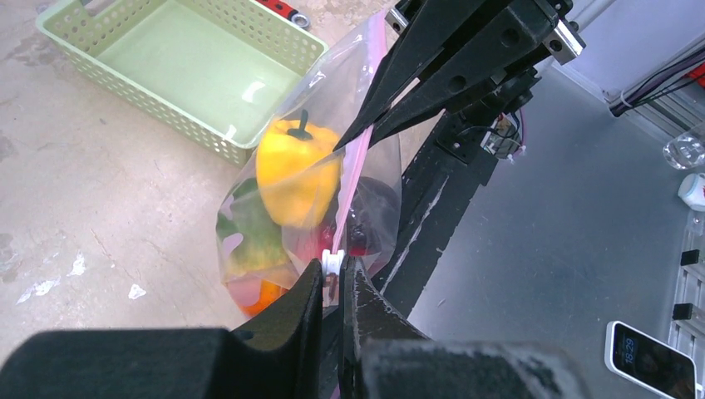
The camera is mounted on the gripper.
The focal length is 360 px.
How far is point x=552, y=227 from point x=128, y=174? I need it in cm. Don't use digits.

sixty-four centimetres

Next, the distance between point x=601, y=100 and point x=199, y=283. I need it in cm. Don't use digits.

eighty-four centimetres

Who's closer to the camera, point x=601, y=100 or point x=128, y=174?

point x=128, y=174

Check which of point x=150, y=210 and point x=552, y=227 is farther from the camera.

point x=552, y=227

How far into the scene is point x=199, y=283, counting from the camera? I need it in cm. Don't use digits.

forty-three centimetres

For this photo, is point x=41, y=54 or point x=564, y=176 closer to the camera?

point x=41, y=54

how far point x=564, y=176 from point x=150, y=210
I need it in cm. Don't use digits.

sixty-seven centimetres

